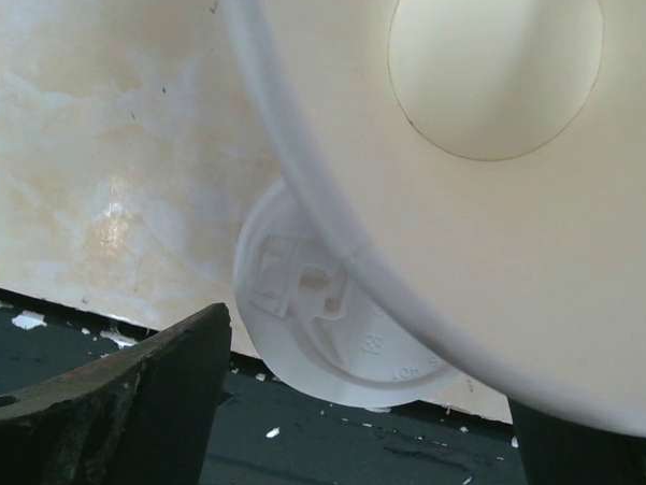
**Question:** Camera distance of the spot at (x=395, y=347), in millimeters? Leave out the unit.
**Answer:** 160

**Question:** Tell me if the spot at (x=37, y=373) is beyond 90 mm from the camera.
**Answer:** Yes

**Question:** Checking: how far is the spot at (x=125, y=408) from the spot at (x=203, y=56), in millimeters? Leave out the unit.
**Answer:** 101

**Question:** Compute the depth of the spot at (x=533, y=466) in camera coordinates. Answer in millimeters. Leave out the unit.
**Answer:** 110

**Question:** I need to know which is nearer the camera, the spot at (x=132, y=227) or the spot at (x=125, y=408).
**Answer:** spot at (x=125, y=408)

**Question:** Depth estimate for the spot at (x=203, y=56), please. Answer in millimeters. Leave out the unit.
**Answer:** 143

